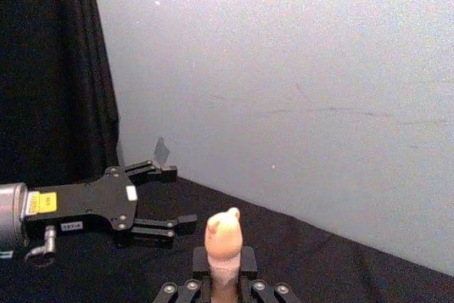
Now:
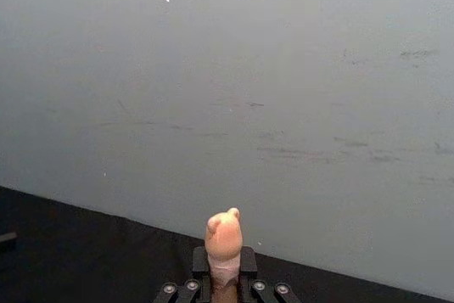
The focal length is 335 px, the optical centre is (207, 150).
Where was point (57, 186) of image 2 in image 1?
[222, 176]
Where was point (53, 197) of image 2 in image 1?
[217, 187]
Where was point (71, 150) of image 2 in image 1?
[239, 140]
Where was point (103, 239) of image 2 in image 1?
[271, 237]
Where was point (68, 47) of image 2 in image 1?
[243, 31]
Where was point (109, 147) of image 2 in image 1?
[281, 137]
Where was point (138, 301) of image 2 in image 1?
out of view
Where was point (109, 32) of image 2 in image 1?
[290, 8]
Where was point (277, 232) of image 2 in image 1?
out of view
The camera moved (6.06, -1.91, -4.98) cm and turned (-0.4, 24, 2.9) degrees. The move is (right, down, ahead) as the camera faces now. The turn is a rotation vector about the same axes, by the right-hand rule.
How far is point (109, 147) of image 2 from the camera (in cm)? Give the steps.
Match in image 1: (281, 137)
Lens distortion: small
Corrected for the turn = (281, 137) rotated by (0.4, -24, -2.9) degrees = (138, 135)
Disparity in x = 138 - 109 = 29 px
Pixels from centre = 138 - 207 = -69 px
Depth = (focal length * move right - pixels from centre * move ahead) / disparity = (335 * 6.06 - (-69) * (-4.98)) / 29 = (2030.1 - 343.62) / 29 = 1686.48 / 29 = 58.2 cm
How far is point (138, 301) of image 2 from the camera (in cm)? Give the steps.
Match in image 1: out of view, so can't triangulate
Depth by eye ≈ 40.7 cm
